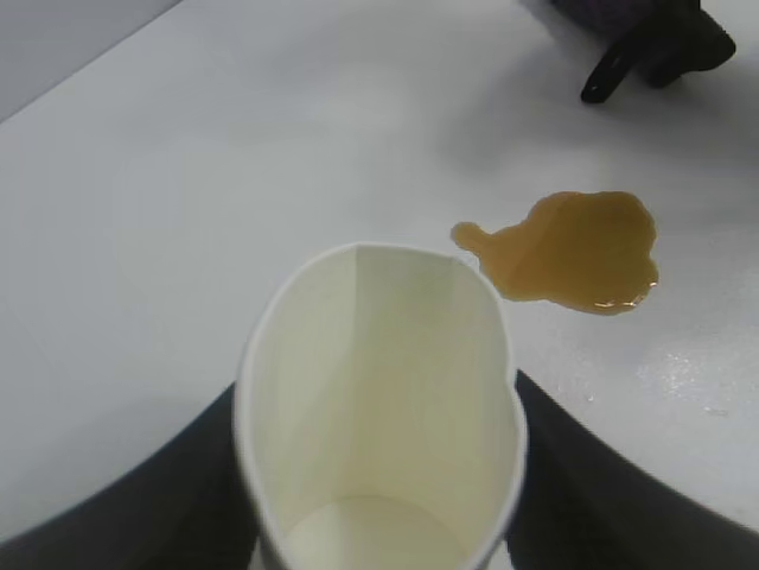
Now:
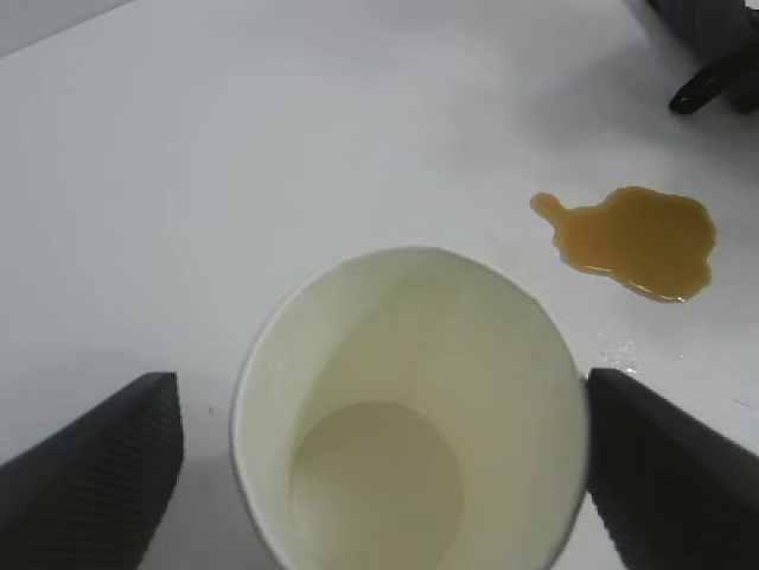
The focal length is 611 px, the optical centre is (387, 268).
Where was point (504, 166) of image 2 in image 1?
[416, 203]
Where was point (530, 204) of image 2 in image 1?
[451, 237]
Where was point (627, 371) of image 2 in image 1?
[582, 405]
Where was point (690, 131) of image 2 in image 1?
[608, 119]
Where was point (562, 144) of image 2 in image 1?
[474, 164]
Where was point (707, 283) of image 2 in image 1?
[654, 280]
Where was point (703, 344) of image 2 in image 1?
[663, 352]
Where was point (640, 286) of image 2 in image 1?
[583, 302]
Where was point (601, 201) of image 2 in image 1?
[525, 217]
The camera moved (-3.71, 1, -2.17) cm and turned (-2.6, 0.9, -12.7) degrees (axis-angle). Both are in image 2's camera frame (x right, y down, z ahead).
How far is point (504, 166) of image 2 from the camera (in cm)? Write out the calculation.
In image 1: (416, 203)
Lens distortion: small
With the camera's turn undone = (416, 203) rotated by (2.6, -0.9, 12.7) degrees = (423, 182)
Disparity in x = 423 − 504 = -81 px
Pixels from centre = 423 − 387 = 36 px
Depth = (focal length × move right − pixels from centre × move ahead) ÷ disparity = (611 × (-3.71) − 36 × (-2.17)) ÷ (-81) = (-2266.81 − (-78.12)) ÷ (-81) = -2188.69 ÷ (-81) = 27.0 cm
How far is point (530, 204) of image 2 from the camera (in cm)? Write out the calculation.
In image 1: (451, 237)
Lens distortion: small
With the camera's turn undone = (451, 237) rotated by (2.6, -0.9, 12.7) degrees = (450, 223)
Disparity in x = 450 − 530 = -80 px
Pixels from centre = 450 − 387 = 63 px
Depth = (focal length × move right − pixels from centre × move ahead) ÷ disparity = (611 × (-3.71) − 63 × (-2.17)) ÷ (-80) = (-2266.81 − (-136.71)) ÷ (-80) = -2130.1 ÷ (-80) = 26.6 cm
